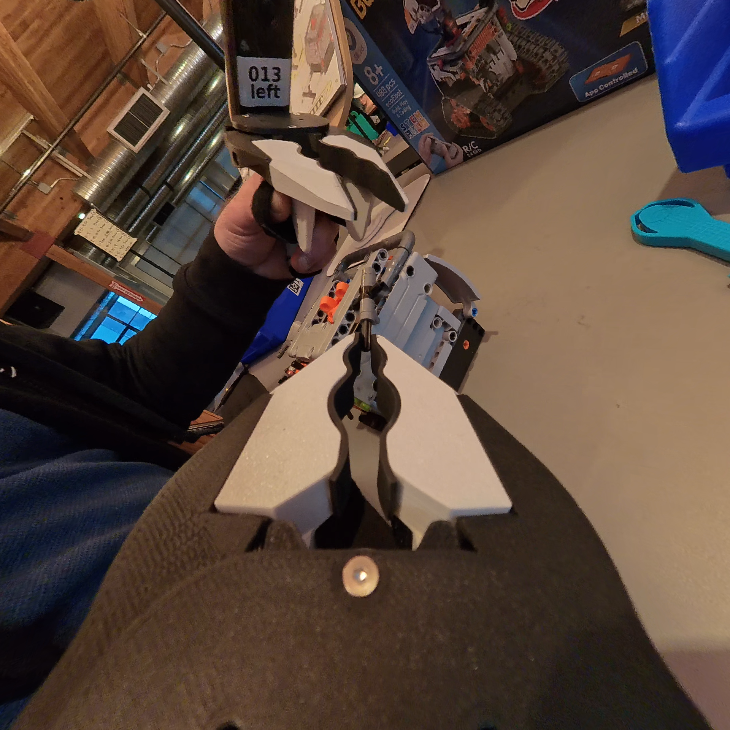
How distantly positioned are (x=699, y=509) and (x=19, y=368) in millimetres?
431

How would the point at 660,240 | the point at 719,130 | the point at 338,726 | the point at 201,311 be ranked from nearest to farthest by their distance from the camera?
the point at 338,726 < the point at 719,130 < the point at 660,240 < the point at 201,311

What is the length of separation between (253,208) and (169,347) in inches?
7.70

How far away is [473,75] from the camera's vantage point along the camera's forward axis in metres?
0.318

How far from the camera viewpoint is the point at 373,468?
248 mm

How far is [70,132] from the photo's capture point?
3.413 metres

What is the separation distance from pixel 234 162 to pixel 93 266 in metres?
5.495

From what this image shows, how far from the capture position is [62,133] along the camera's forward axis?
3.134 metres

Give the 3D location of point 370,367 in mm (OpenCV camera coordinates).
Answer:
(3, 2, 173)

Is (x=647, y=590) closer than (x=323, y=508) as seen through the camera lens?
No

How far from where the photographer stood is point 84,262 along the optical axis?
4103 millimetres

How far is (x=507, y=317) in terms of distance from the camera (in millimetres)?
228

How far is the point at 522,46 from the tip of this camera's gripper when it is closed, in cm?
32.8

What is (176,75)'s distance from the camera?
3898 mm

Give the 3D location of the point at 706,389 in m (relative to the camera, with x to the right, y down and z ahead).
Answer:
(0.143, 0.010, 0.128)

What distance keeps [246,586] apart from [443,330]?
7.41 inches

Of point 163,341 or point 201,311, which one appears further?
point 163,341

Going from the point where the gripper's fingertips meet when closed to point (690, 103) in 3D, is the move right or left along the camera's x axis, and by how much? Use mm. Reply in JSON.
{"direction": "right", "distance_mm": 150}

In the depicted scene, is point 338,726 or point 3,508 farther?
point 3,508

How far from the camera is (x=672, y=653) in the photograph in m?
0.101

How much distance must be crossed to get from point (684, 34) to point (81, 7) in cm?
536.6

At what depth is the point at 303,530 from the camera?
0.232 ft

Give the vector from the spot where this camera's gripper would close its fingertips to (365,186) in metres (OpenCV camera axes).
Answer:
(0.000, -0.101, 0.047)

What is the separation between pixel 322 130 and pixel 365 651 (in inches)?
11.23

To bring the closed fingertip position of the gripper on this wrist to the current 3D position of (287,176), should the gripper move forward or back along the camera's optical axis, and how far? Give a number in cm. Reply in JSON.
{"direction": "forward", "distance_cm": 2.1}

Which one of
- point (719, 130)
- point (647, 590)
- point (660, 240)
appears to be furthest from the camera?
point (660, 240)

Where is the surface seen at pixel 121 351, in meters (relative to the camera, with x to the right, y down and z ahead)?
(-0.274, -0.015, 0.345)
